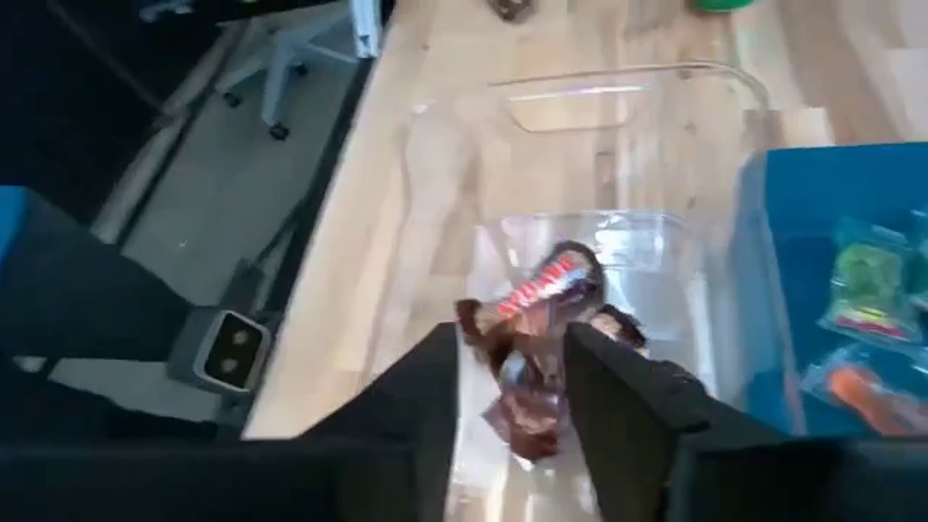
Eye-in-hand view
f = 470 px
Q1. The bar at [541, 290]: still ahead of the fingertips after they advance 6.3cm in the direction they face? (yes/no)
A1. Yes.

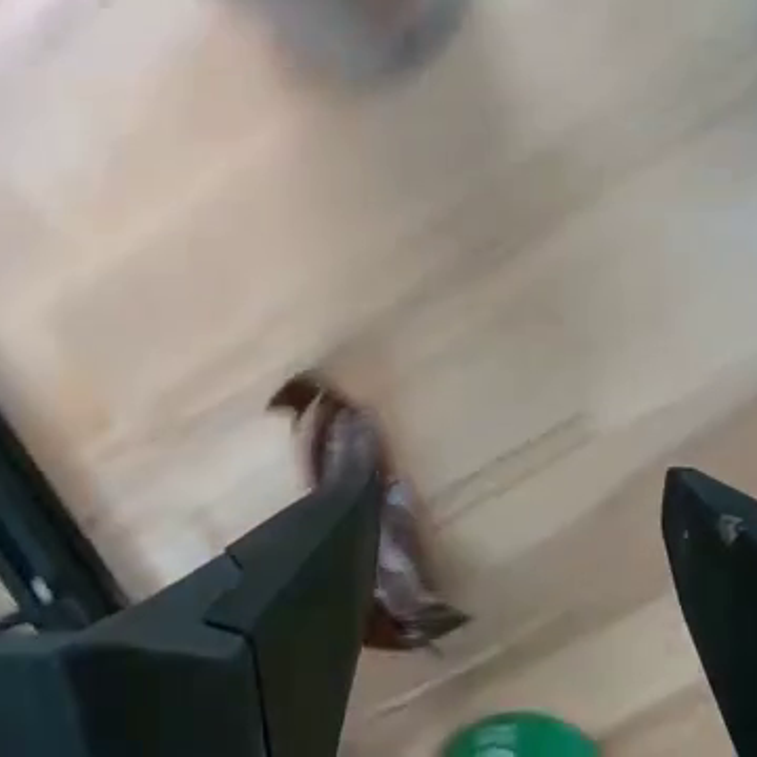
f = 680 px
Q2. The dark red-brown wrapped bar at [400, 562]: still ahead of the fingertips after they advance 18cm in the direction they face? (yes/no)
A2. No.

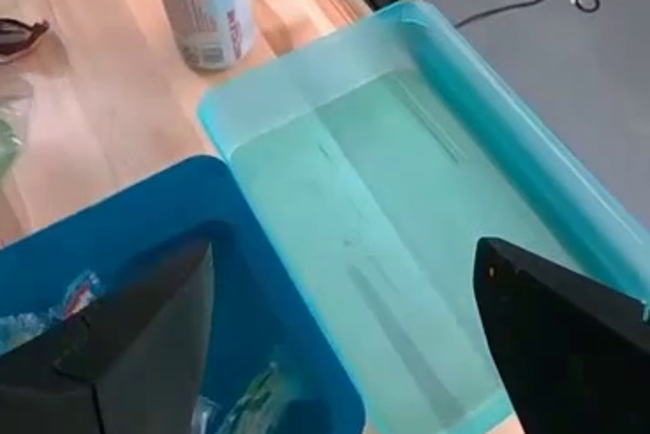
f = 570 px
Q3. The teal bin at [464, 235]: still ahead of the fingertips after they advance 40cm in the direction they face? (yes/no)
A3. No.

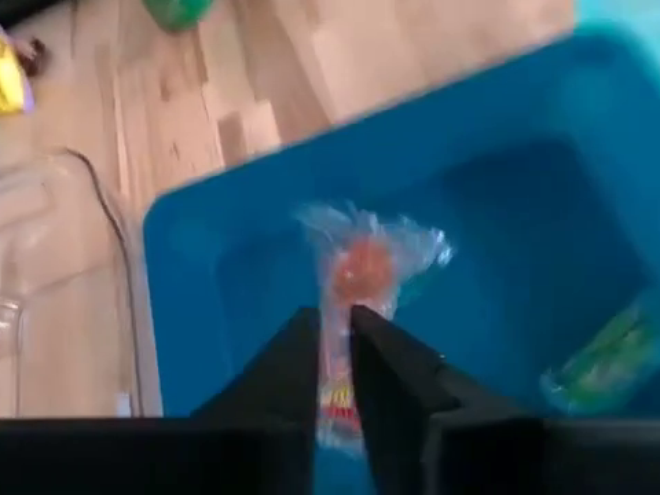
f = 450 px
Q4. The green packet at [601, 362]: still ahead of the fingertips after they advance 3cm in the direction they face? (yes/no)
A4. Yes.

